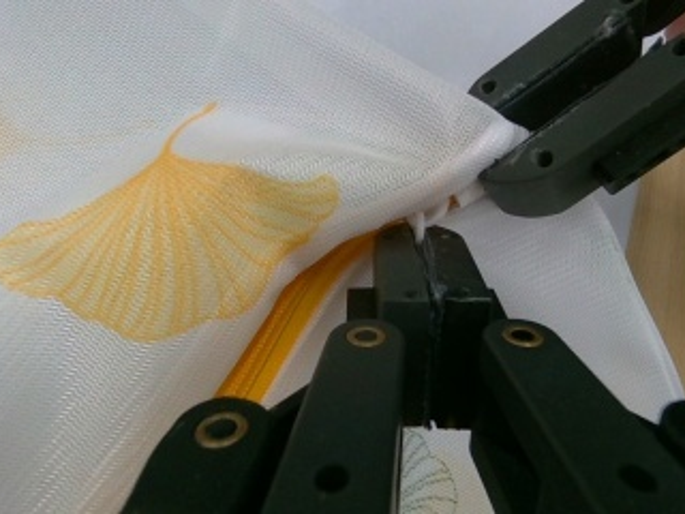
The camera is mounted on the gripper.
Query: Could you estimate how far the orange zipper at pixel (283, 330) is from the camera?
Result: 10.5 centimetres
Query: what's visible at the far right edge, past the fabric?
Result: a light brown wood-look surface
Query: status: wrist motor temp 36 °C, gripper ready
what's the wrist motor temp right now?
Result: 36 °C
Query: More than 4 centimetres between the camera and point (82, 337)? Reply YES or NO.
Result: YES
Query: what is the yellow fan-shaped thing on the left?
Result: It's a ginkgo leaf design printed on the fabric.
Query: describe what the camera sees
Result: Two black robot grippers are holding a white mesh-like fabric item with a yellow ginkgo leaf print and an orange zipper.
